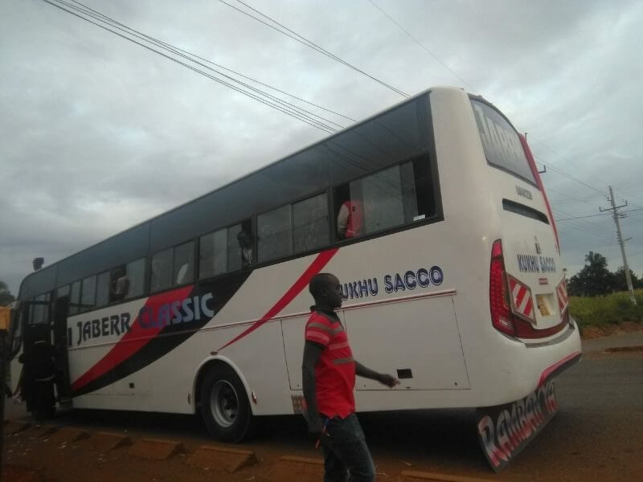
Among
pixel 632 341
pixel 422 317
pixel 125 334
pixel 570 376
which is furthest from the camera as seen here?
pixel 632 341

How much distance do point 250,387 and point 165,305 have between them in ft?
7.32

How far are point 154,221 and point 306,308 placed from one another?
3.89 m

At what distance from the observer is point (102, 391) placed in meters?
8.97

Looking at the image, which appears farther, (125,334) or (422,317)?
(125,334)

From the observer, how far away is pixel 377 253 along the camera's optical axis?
496cm

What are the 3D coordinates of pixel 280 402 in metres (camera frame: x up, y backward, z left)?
(-1.86, -5.85, 0.48)

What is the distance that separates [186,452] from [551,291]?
4.57 meters

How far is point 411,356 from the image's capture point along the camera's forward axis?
462 centimetres

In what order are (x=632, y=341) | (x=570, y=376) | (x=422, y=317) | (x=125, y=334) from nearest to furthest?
(x=422, y=317) < (x=125, y=334) < (x=570, y=376) < (x=632, y=341)

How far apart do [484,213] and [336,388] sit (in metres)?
2.16

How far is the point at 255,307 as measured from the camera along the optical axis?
6.21 metres

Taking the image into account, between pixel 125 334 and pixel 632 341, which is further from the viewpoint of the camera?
pixel 632 341

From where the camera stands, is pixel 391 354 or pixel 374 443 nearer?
pixel 391 354

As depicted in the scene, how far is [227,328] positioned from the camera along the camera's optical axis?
6594mm

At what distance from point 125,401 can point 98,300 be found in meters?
1.98

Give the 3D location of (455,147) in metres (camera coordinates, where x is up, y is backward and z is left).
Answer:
(0.84, -4.57, -1.20)

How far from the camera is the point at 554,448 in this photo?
498 cm

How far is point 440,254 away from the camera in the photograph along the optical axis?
448 cm

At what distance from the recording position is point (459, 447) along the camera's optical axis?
5348mm

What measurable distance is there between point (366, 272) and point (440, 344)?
102 centimetres

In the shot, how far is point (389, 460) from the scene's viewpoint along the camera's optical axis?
5.11m

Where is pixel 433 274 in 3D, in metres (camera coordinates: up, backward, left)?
(-0.30, -4.53, -1.00)
